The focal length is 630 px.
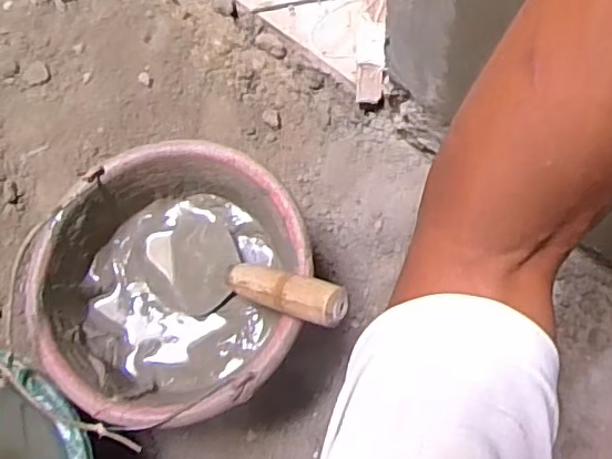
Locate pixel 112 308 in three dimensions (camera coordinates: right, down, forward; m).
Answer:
(-0.190, 0.078, 0.624)

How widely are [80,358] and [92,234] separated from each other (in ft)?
0.391

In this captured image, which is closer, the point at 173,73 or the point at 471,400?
the point at 471,400

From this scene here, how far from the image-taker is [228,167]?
1.928ft

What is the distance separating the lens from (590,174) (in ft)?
0.796

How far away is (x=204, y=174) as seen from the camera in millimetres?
615

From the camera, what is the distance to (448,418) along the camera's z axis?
0.772 ft

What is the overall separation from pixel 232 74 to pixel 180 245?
0.860ft

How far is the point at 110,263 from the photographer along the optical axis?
0.639 meters

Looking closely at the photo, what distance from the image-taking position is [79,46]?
818 mm

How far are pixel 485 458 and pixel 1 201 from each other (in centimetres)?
68.8

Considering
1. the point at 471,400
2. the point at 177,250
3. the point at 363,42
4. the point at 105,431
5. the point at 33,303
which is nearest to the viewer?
the point at 471,400

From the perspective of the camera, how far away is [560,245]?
275 millimetres

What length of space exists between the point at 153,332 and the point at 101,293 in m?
0.069

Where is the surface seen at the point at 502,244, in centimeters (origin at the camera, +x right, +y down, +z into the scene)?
(8.2, 0.6, 26.6)

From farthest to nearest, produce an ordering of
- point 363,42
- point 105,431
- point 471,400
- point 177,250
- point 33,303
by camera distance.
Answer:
point 363,42
point 177,250
point 33,303
point 105,431
point 471,400

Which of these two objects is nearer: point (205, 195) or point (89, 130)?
point (205, 195)

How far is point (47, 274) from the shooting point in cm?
59.2

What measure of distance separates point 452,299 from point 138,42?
0.679 m

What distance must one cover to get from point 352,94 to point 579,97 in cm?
55.3

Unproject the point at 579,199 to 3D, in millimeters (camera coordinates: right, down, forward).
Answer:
(109, -12, 252)

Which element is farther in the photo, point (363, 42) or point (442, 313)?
point (363, 42)

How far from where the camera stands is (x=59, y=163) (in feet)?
2.485
